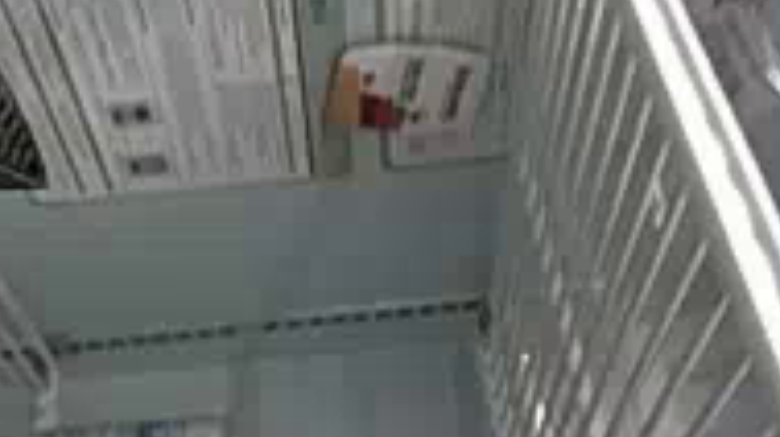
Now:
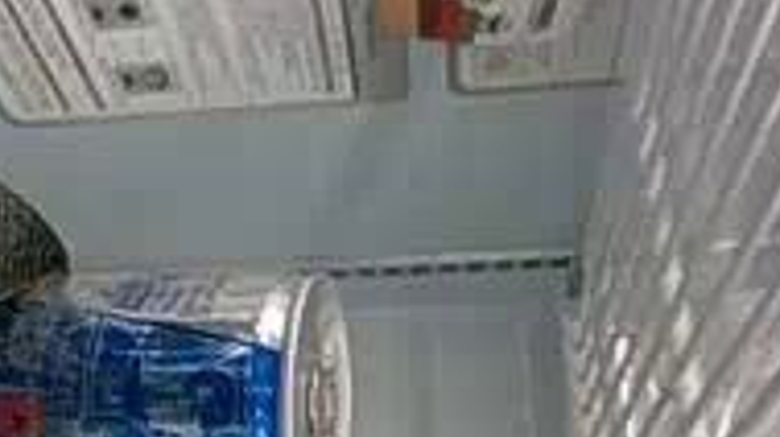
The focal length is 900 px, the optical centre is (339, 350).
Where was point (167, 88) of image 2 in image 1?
[164, 172]
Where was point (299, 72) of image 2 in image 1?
[268, 157]
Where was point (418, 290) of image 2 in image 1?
[360, 333]
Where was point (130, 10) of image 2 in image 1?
[142, 112]
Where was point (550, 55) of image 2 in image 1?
[456, 138]
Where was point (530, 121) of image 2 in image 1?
[443, 189]
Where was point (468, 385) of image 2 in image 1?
[405, 411]
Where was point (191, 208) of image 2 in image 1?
[174, 271]
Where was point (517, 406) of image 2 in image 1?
[447, 424]
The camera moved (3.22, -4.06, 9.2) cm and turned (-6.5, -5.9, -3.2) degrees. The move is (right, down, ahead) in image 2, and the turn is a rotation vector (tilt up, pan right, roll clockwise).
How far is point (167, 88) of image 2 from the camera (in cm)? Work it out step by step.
In image 1: (164, 172)
Lens distortion: small
With the camera's turn undone = (164, 172) rotated by (6.5, 5.9, 3.2) degrees = (268, 59)
Shift in x = 268 - 167 = 101 px
Pixels from centre = 268 - 339 = -71 px
Depth = (focal length · move right - pixels from centre · move ahead) / shift = (900 · 3.22 - (-71) · 9.2) / 101 = (2898 - (-653.2)) / 101 = 3551.2 / 101 = 35.2 cm
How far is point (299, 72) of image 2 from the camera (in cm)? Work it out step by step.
In image 1: (268, 157)
Lens distortion: small
With the camera's turn undone = (268, 157) rotated by (6.5, 5.9, 3.2) degrees = (374, 46)
Shift in x = 374 - 299 = 75 px
Pixels from centre = 374 - 339 = 35 px
Depth = (focal length · move right - pixels from centre · move ahead) / shift = (900 · 3.22 - 35 · 9.2) / 75 = (2898 - 322) / 75 = 2576 / 75 = 34.3 cm
